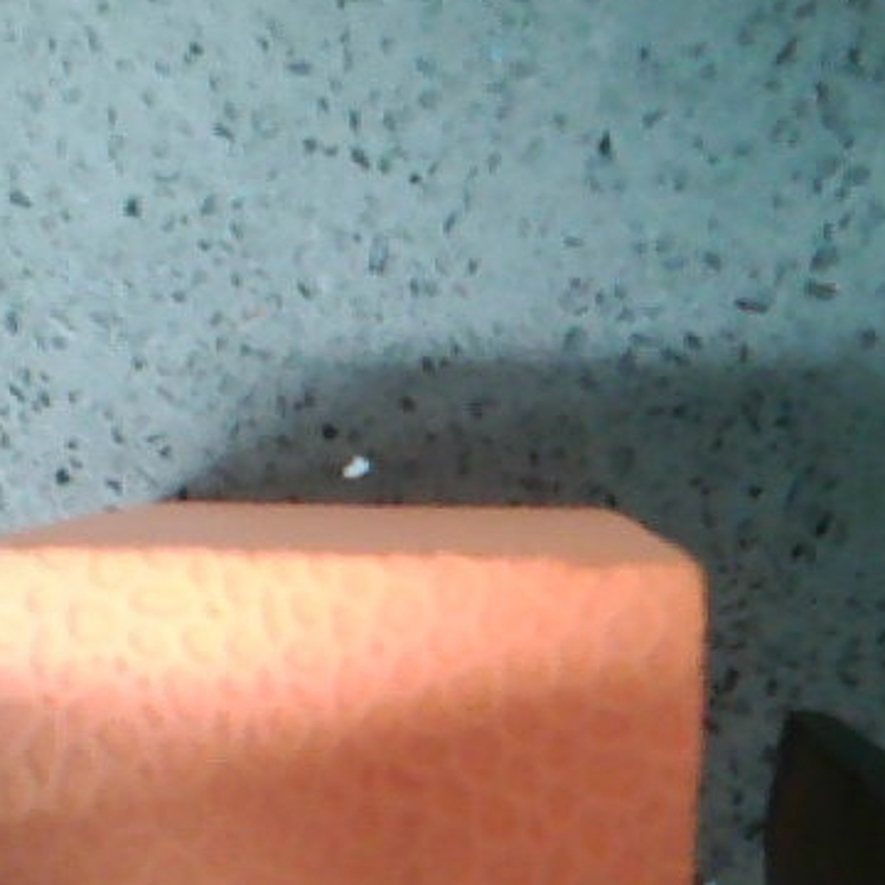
Depth reading at the orange cube @ (315, 790)? Roughly is fine. Tell me briefly.
About 9 centimeters.
how much sideways and how much vertical for the gripper to target the orange cube @ (315, 790)
Roughly is fine. Tell me briefly.
It needs 1 centimeter left and 2 centimeters up.
